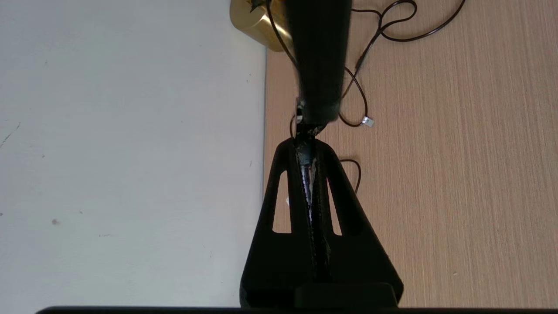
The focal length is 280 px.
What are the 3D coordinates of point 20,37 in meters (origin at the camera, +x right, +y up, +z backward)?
(-0.287, 0.138, -0.314)

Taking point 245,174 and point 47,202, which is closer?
point 47,202

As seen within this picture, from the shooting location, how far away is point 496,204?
333mm

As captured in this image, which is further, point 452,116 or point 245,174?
point 245,174

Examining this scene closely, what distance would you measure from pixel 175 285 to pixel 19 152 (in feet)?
0.86

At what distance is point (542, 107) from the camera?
0.32 meters

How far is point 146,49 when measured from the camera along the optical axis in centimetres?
42.1

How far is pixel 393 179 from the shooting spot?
415mm

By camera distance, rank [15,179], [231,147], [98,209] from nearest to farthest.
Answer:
[15,179], [98,209], [231,147]

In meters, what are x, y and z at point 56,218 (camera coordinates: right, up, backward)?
(-0.256, -0.066, -0.323)

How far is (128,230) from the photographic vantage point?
381 mm

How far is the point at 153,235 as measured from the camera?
406 mm

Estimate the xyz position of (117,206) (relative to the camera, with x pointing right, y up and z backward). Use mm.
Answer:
(-213, -59, -374)

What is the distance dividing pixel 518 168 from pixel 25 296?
1.846 ft

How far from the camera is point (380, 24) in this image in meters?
0.47

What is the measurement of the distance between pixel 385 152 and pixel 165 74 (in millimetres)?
360

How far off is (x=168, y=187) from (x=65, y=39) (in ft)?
0.75

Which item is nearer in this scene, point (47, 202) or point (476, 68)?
point (47, 202)

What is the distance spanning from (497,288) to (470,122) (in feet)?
0.66

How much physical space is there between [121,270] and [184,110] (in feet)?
0.82

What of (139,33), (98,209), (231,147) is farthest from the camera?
(231,147)

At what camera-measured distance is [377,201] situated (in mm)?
424

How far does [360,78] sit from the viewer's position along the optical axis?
18.86 inches
